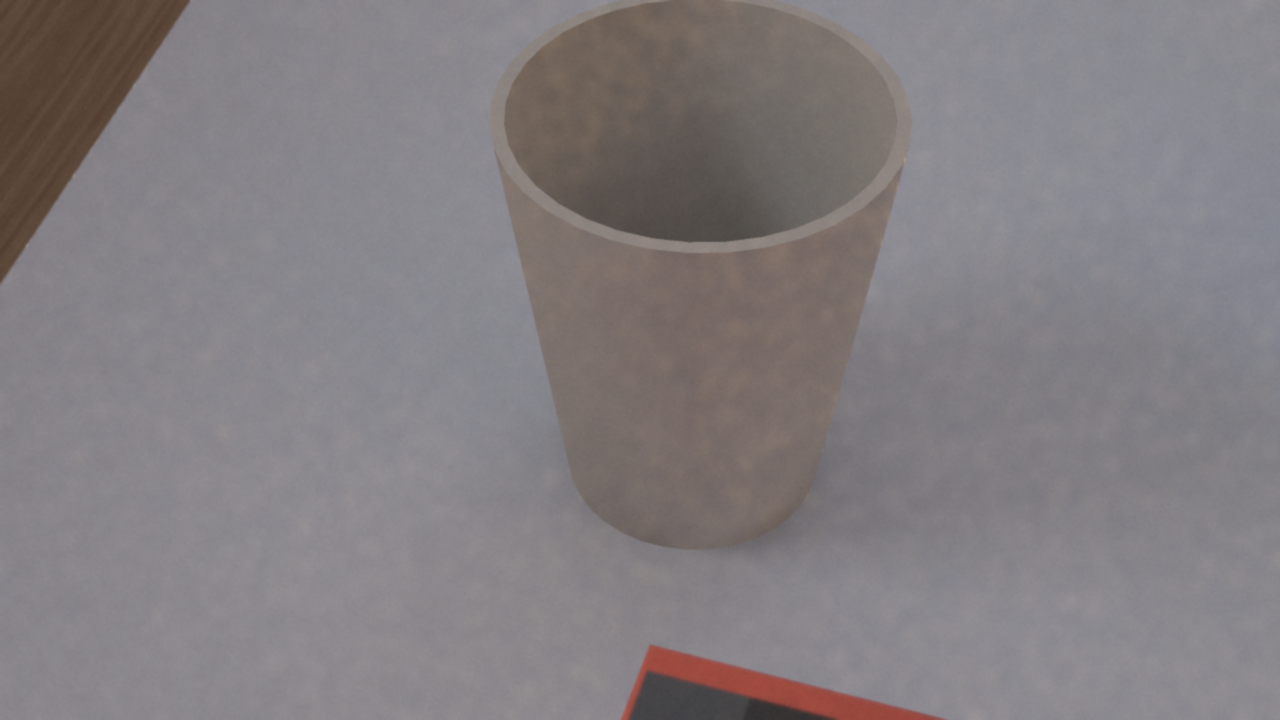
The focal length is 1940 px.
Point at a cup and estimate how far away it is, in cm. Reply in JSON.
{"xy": [698, 329], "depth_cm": 37.9}
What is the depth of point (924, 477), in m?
0.457
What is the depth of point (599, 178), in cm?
43.8
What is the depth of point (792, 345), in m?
0.390
